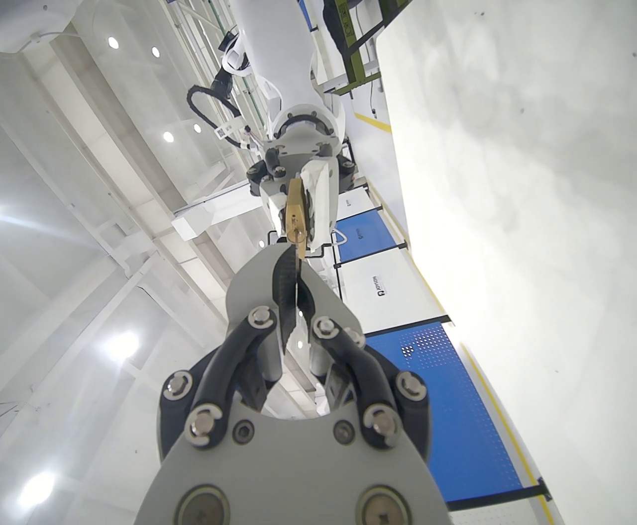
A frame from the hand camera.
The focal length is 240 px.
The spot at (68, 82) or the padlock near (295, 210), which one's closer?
padlock near (295, 210)
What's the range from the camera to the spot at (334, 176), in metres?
0.16
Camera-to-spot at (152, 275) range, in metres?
3.22
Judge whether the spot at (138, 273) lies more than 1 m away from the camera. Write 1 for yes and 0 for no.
1
